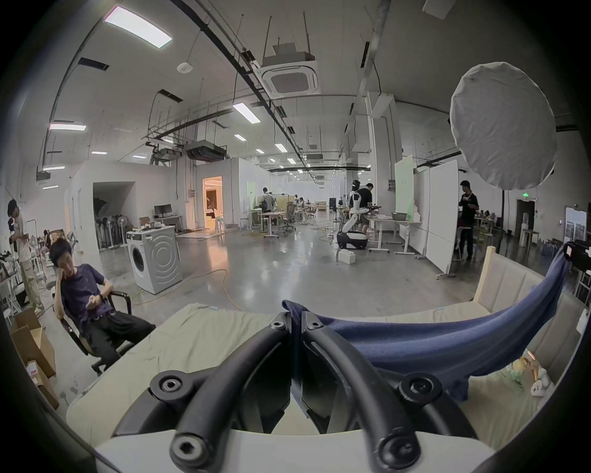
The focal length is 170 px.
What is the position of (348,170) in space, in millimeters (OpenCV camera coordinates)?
(2127, -2693, 6586)

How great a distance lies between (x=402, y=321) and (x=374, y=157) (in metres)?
5.703

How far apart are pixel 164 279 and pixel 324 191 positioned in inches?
252.26

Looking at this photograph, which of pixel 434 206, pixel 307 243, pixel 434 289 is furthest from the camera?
pixel 307 243

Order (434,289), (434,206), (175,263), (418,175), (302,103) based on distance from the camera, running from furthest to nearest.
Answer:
(302,103), (418,175), (434,206), (175,263), (434,289)

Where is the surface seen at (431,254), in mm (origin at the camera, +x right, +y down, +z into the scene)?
(2515, 315, 2618)

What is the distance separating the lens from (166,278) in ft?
6.412

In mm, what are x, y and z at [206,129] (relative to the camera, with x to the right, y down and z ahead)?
(-3490, -4211, 5445)

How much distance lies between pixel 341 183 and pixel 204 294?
634.8cm

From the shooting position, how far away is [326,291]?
6.938ft

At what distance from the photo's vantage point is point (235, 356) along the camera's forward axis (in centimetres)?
6.1

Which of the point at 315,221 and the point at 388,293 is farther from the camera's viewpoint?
the point at 315,221

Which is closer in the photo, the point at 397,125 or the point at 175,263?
the point at 175,263

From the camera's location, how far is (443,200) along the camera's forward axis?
217.1cm

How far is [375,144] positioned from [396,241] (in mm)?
3295

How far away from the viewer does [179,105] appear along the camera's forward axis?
397.5 centimetres

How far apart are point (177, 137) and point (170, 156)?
0.825 metres

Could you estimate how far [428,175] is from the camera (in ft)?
8.535

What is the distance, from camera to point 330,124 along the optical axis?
20.581ft

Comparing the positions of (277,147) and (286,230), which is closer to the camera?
(286,230)

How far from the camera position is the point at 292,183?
709.8 centimetres

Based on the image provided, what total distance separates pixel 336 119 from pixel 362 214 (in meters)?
4.694

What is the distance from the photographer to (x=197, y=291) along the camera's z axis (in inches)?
80.69
